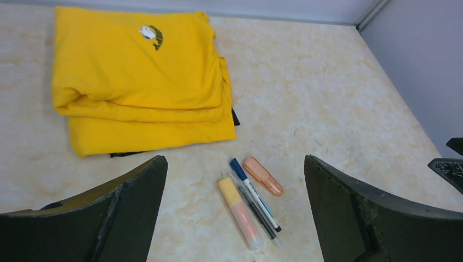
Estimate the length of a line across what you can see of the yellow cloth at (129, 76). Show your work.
Physical size ≈ 29.2 cm
Edges: (52, 83), (227, 69)
Size in pixels = √((227 - 52)² + (83 - 69)²) = 176 px
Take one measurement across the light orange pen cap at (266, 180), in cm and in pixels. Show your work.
Physical size ≈ 8.5 cm
Edges: (246, 160), (280, 194)
Size in pixels = √((280 - 246)² + (194 - 160)²) = 48 px
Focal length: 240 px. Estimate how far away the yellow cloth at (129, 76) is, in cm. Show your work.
Depth = focal length × physical size / size in pixels = 240 × 29.2 / 176 = 39.8 cm
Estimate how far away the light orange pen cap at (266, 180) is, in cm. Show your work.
Depth = focal length × physical size / size in pixels = 240 × 8.5 / 48 = 42.5 cm
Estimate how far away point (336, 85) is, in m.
0.609
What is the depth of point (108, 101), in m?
0.353
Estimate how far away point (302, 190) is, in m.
0.438
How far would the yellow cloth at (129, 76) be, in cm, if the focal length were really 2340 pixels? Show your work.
Depth = focal length × physical size / size in pixels = 2340 × 29.2 / 176 = 388.2 cm
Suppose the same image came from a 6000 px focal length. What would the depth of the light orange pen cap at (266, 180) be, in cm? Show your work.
Depth = focal length × physical size / size in pixels = 6000 × 8.5 / 48 = 1062.5 cm
